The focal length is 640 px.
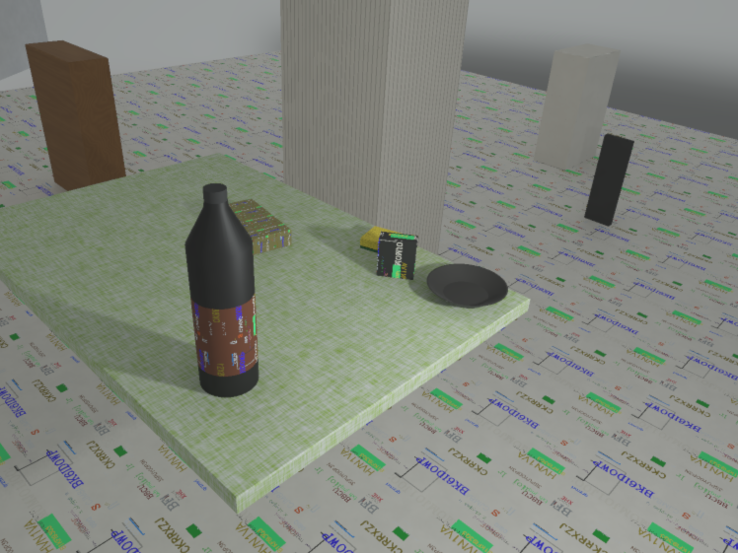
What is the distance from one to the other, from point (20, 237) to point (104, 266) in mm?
230

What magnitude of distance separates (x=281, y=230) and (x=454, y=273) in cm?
36.5

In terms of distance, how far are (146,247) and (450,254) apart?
1.852 meters

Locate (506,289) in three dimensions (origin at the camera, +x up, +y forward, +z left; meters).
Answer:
(-0.024, 1.189, -0.256)

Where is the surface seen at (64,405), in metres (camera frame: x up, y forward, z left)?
(-0.400, 1.988, 0.942)

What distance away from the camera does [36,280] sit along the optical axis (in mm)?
1178

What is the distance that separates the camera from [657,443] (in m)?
1.978

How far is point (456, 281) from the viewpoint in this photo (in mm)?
1244

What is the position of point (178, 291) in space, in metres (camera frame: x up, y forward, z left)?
(-0.027, 1.171, 0.348)

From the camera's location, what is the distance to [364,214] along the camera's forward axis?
2347 millimetres

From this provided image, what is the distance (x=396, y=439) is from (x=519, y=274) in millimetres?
1184

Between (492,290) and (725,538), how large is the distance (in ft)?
3.551

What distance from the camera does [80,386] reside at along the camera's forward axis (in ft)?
6.773

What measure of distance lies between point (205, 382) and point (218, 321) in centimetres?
12.0

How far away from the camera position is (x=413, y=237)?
4.012 ft

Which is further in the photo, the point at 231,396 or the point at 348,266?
the point at 348,266

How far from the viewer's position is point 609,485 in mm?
1822

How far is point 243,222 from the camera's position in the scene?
1343 mm

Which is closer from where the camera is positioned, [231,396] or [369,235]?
[231,396]

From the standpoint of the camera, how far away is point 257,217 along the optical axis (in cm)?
136.7
